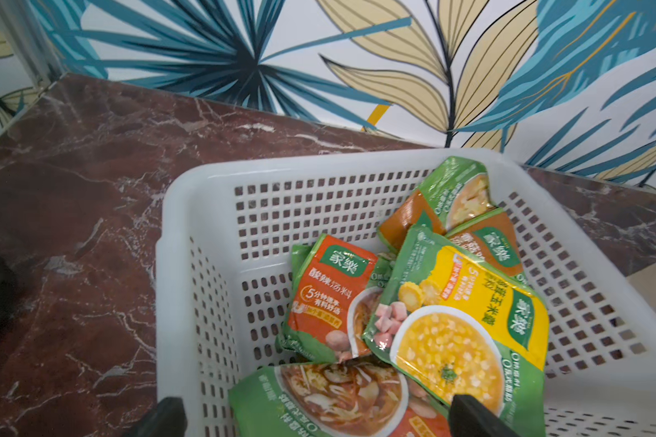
Horizontal side of the packet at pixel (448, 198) where the fingertips appear: left
Looking at the bag at pixel (457, 326), you'd find the gripper off to the left in this shot.
On the horizontal axis of the image, the perforated basket at pixel (629, 394) is positioned relative to the gripper on the right.
Vertical direction in the photo, the packet to the perforated basket at pixel (629, 394): down.
The vertical direction in the picture that takes the bag at pixel (457, 326) to the packet is up.
